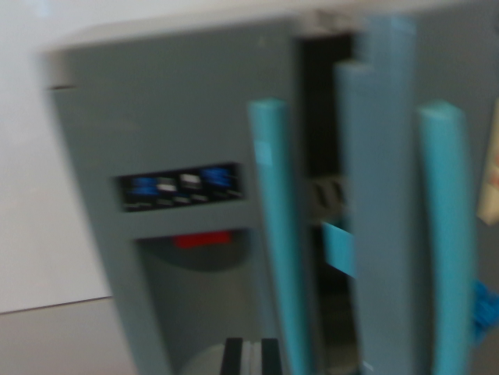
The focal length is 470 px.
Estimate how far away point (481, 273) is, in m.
0.344
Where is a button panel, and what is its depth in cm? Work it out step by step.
Pixel: (181, 187)
Endpoints: (120, 195), (239, 180)
Apparent size = sqrt((239 - 120)**2 + (195 - 180)**2) = 120 px
Actual size ~ 8.5 cm
Depth = focal length * actual size / apparent size = 470 * 8.5 / 120 = 33.3 cm
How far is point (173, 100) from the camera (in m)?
0.309
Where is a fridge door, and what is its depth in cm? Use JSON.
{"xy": [382, 195], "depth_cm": 27.0}
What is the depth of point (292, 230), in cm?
33.4
